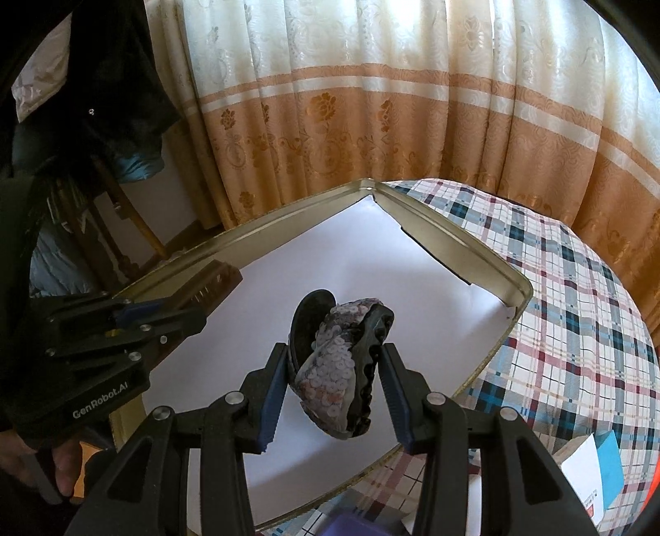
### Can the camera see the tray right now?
yes

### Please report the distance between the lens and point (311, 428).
13.6 cm

